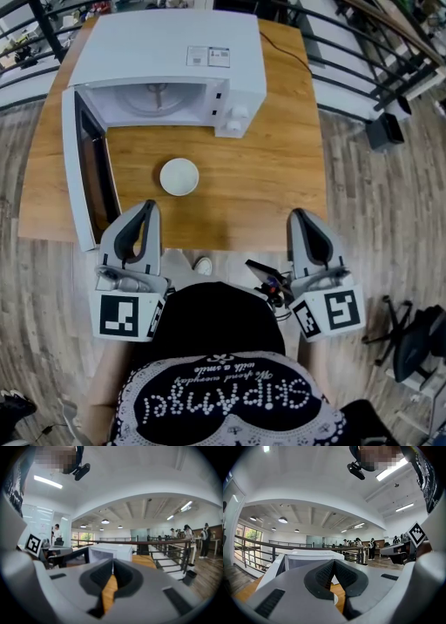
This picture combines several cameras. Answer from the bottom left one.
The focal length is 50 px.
spatial distance the surface at (70, 524) to the microwave at (111, 550)	326 cm.
the surface at (102, 531) distance to camera	545 cm.
the microwave at (111, 550) or the surface at (158, 534) farther away	The surface at (158, 534).
proximity winner the surface at (107, 537) vs the surface at (70, 524)	The surface at (70, 524).
farther one between the surface at (93, 506) and the surface at (143, 524)	The surface at (143, 524).
the surface at (77, 555) camera distance	40 cm.
